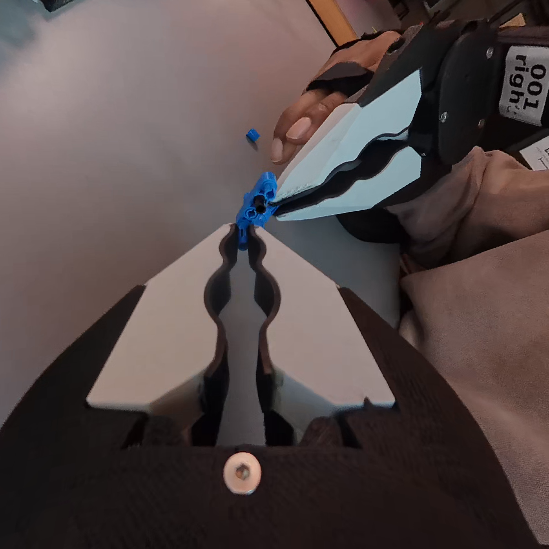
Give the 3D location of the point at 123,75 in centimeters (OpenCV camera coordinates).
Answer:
(-8.8, -11.7, 17.0)

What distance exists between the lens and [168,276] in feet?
0.32

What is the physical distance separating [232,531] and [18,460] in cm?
3.9

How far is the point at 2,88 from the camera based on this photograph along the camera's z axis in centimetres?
11.8

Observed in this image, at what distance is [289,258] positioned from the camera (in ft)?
0.36

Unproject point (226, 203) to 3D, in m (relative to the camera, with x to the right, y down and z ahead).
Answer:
(-0.032, -0.047, 0.200)

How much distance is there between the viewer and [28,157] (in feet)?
0.39

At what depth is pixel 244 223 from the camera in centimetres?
14.6

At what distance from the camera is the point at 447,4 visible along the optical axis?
16.263 ft

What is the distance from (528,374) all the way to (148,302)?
0.841 feet

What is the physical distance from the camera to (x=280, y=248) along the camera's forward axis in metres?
0.12

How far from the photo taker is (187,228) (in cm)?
17.0

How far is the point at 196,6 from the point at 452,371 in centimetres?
36.2

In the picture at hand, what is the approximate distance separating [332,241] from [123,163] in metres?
0.19

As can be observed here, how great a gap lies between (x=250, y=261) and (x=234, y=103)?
0.18 metres

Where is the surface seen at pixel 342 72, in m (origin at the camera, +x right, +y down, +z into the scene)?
(0.039, -0.119, 0.183)

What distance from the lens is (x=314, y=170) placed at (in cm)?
16.2

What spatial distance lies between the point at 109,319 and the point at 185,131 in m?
0.15
